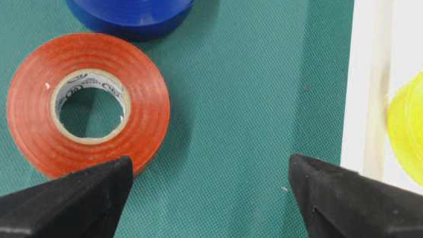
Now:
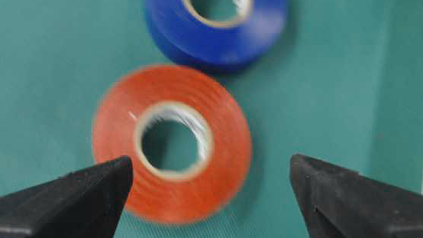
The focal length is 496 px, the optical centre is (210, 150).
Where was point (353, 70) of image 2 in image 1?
[277, 26]
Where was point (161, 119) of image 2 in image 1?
[83, 87]
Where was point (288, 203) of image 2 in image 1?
[215, 160]
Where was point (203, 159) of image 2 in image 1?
[122, 122]
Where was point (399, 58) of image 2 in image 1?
[323, 10]
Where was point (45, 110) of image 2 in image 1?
out of view
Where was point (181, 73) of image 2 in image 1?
[96, 40]
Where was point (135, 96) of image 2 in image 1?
[51, 66]
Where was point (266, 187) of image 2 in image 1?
[192, 147]
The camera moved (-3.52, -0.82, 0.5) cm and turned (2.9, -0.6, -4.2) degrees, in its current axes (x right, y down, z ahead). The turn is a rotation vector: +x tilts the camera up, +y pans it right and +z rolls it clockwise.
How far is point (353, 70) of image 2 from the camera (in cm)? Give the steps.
Same point in image 1: (277, 26)
Lens distortion: small
With the camera's turn undone = (277, 26) rotated by (-2.9, 0.6, 4.2) degrees = (289, 58)
Disparity in x = 289 - 353 = -64 px
Pixels from centre = 289 - 210 = 79 px
Depth = (focal length * move right - pixels from centre * move ahead) / disparity = (496 * (-3.52) - 79 * 0.5) / (-64) = (-1745.92 - 39.5) / (-64) = -1785.42 / (-64) = 27.9 cm
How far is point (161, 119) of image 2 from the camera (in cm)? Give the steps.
Same point in image 1: (83, 87)
Lens distortion: small
With the camera's turn undone = (83, 87) rotated by (-2.9, 0.6, 4.2) degrees = (93, 104)
Disparity in x = 93 - 161 = -68 px
Pixels from centre = 93 - 210 = -117 px
Depth = (focal length * move right - pixels from centre * move ahead) / disparity = (496 * (-3.52) - (-117) * 0.5) / (-68) = (-1745.92 - (-58.5)) / (-68) = -1687.42 / (-68) = 24.8 cm
